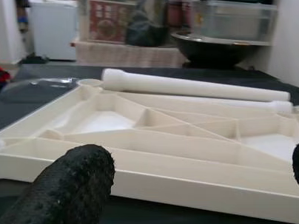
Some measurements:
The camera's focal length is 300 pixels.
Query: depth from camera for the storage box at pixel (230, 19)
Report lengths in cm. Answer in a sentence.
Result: The storage box at pixel (230, 19) is at a depth of 101.4cm.
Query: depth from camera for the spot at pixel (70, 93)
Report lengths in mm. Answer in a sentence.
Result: Seen from the camera, the spot at pixel (70, 93) lies at a depth of 577mm.
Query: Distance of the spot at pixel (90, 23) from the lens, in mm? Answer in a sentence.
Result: The z-distance from the camera to the spot at pixel (90, 23) is 1313mm.
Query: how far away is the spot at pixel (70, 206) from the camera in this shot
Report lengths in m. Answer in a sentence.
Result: The spot at pixel (70, 206) appears at a camera distance of 0.070m.
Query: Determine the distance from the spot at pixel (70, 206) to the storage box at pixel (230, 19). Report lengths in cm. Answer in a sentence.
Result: The spot at pixel (70, 206) and the storage box at pixel (230, 19) are 104.3cm apart.
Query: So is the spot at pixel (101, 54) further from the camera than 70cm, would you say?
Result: yes
